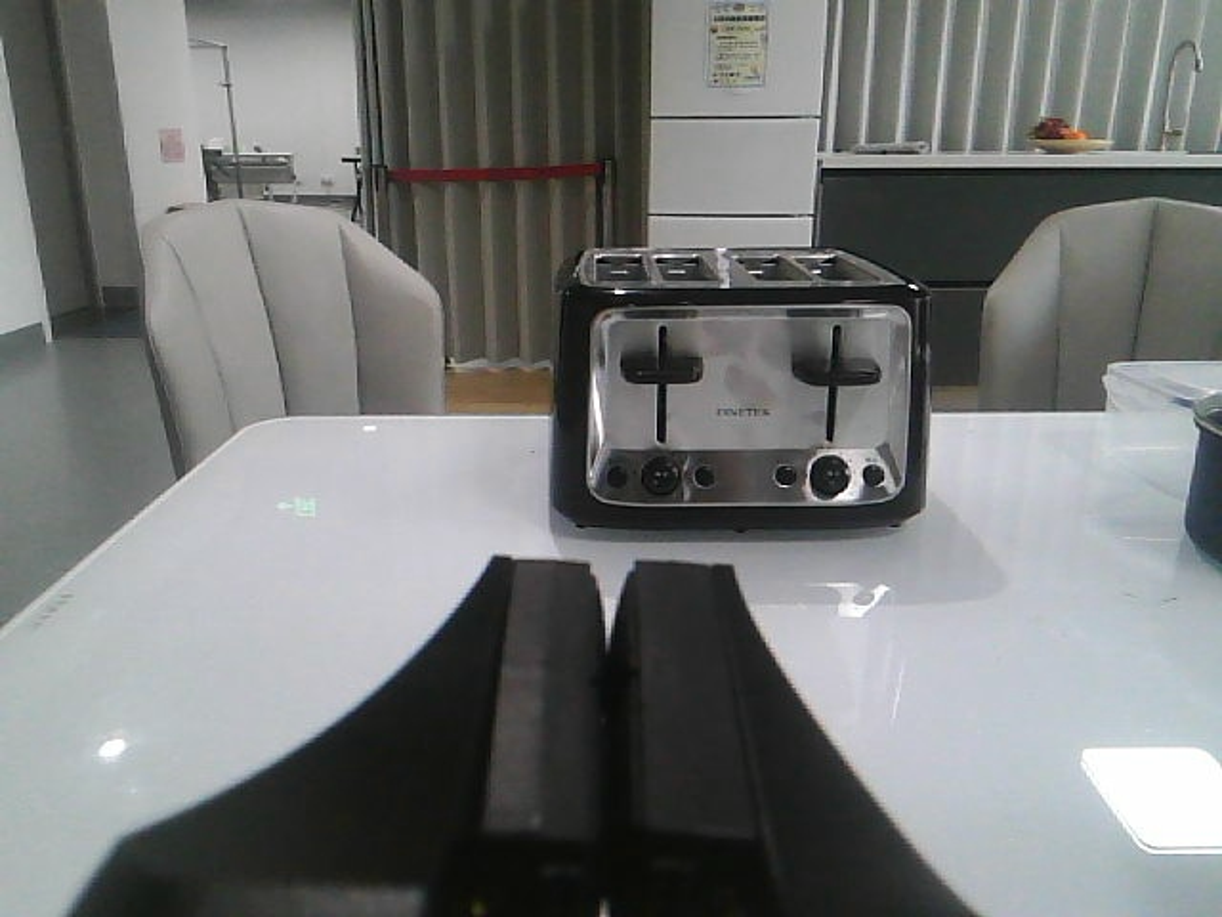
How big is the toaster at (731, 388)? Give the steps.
True size: about 25.2 cm
Endpoints: (554, 388), (928, 388)
Apparent size = 928 - 554 = 374 px
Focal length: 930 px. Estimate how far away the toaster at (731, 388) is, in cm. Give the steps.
Depth = focal length * true size / apparent size = 930 * 25.2 / 374 = 62.7 cm
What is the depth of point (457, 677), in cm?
8.9
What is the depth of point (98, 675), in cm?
49.8
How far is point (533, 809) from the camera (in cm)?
7.4
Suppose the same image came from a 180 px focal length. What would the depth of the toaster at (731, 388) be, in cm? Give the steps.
Depth = focal length * true size / apparent size = 180 * 25.2 / 374 = 12.1 cm
